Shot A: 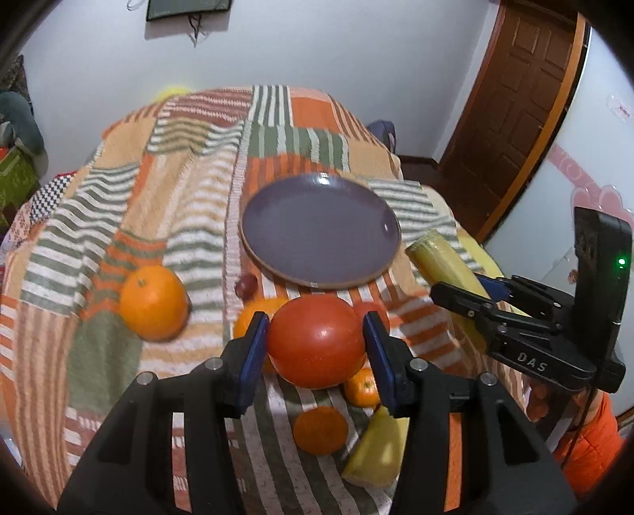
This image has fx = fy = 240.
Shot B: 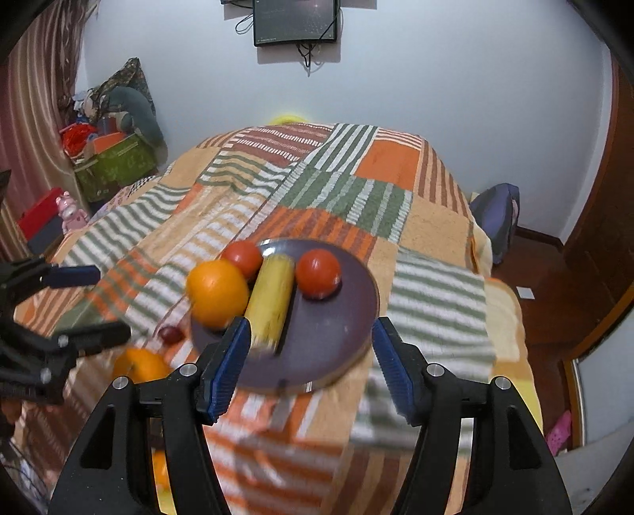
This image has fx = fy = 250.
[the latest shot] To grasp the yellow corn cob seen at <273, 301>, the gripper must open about 3.7 cm.
